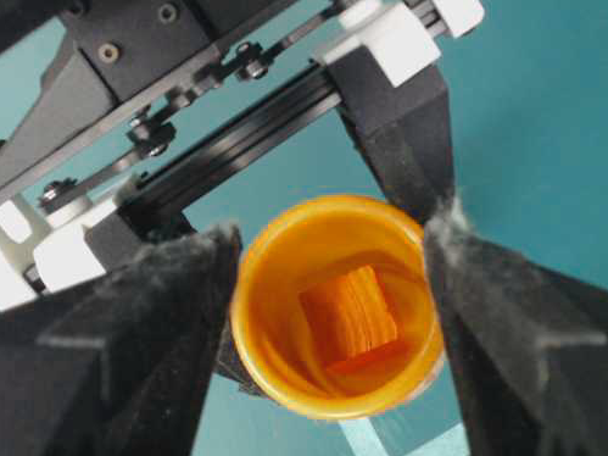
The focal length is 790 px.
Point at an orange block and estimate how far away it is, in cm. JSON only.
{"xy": [349, 318], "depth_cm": 18.3}
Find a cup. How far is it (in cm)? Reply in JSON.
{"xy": [262, 279], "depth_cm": 17.3}
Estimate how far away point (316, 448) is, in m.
0.307
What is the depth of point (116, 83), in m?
0.169
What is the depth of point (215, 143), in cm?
19.9
